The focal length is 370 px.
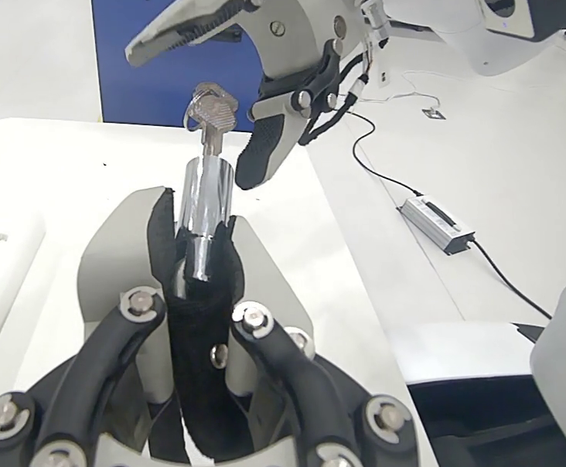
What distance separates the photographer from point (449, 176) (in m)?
2.076

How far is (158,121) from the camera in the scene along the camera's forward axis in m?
0.724

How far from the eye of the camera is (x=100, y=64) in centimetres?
64.3

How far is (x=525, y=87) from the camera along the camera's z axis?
356.1 centimetres

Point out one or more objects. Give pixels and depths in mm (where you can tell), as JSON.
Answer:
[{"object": "cylinder", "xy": [206, 190], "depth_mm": 128}, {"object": "silver key", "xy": [212, 108]}]

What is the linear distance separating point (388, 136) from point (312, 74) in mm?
2233

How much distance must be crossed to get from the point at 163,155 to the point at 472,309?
47.95 inches

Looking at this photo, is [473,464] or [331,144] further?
[331,144]

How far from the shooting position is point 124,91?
680mm

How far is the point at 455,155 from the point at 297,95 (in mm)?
2317

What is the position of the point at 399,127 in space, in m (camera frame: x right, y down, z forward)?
(0.697, -0.642, 2.415)

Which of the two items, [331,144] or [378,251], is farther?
[331,144]

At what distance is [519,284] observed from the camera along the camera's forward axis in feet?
5.130

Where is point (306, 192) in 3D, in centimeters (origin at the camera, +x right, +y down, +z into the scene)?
(3.6, -6.6, 61.5)

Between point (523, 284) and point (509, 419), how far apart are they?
928mm

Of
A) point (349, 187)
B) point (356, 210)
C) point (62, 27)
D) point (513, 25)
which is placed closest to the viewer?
point (513, 25)

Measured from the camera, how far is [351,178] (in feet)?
6.151

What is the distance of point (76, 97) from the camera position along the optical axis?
188.4 cm
